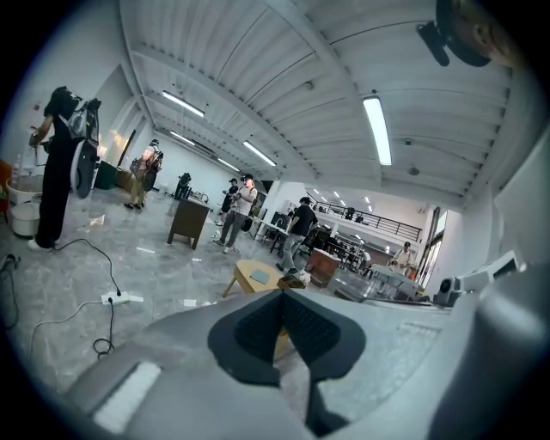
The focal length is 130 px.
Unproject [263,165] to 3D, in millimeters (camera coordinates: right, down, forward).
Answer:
(-626, -2276, 4790)

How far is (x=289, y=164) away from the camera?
4.065 meters

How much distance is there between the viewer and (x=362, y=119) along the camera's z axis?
1.286 metres

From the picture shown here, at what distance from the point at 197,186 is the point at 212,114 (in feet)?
9.673

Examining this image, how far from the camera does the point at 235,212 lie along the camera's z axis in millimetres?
2519

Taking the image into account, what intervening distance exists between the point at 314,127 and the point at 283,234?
2905 mm

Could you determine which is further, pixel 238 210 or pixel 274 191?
pixel 274 191

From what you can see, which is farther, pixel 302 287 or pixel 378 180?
pixel 378 180

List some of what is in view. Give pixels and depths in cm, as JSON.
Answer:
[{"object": "table", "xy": [255, 276], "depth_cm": 110.3}]

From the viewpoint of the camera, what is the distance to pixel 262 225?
4898 mm

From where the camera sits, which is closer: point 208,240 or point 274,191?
point 208,240

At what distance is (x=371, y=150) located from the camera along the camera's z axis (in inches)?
68.36

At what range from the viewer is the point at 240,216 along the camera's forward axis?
247.4cm

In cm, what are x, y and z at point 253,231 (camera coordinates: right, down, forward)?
(-102.1, 31.9, 495.4)

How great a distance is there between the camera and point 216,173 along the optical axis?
196.06 inches

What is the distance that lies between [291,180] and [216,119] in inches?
122.18

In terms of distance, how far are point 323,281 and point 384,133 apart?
294.0cm

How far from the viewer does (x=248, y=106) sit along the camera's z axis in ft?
6.772
